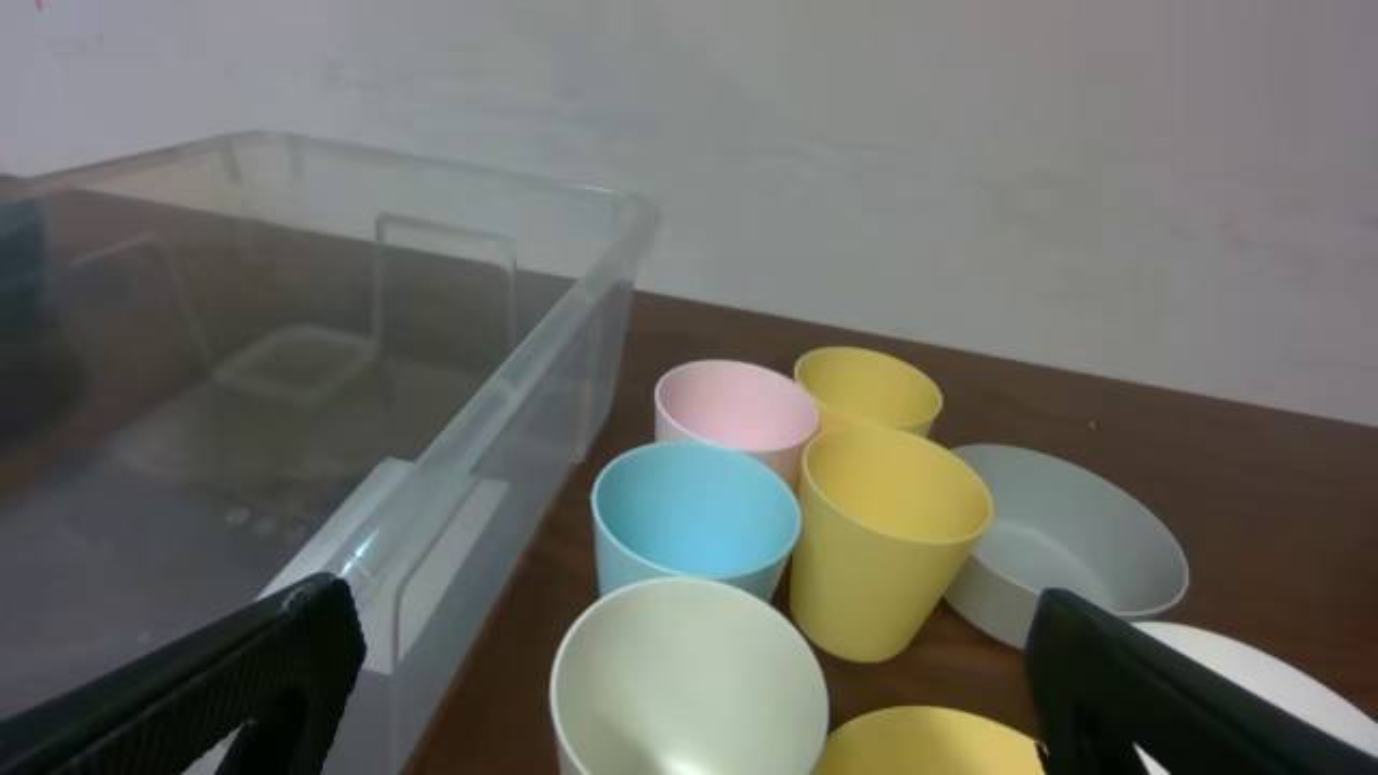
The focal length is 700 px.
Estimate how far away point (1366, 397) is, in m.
0.560
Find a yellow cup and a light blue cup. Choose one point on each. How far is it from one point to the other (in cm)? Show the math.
Yellow cup: at (892, 494), depth ≈ 32.2 cm
Light blue cup: at (696, 509), depth ≈ 29.6 cm
Offset across the image ≈ 9.1 cm
Depth offset = 32.2 - 29.6 = 2.6 cm
Total distance = √(offset across the image² + depth offset²) = √(9.1² + 2.6²) = 9.5 cm
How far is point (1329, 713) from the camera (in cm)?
25.9
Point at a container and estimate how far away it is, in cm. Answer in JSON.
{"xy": [324, 332], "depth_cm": 48.1}
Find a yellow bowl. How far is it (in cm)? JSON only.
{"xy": [907, 741], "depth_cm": 23.0}
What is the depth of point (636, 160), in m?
0.571
